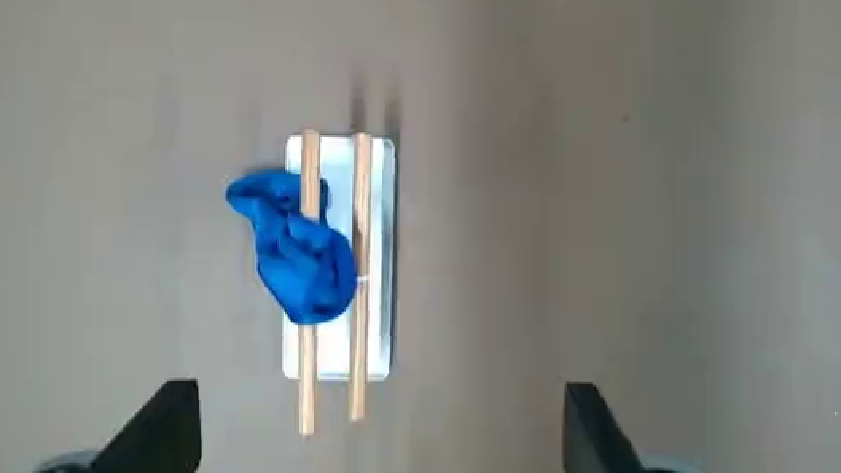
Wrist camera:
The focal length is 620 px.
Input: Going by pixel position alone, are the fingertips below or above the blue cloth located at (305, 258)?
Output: Below
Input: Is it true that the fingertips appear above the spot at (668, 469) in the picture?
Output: Yes
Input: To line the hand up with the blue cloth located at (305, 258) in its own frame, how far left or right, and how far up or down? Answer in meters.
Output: Left: 0.082 m / down: 0.038 m
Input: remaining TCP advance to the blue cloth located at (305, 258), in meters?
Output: 0.302 m
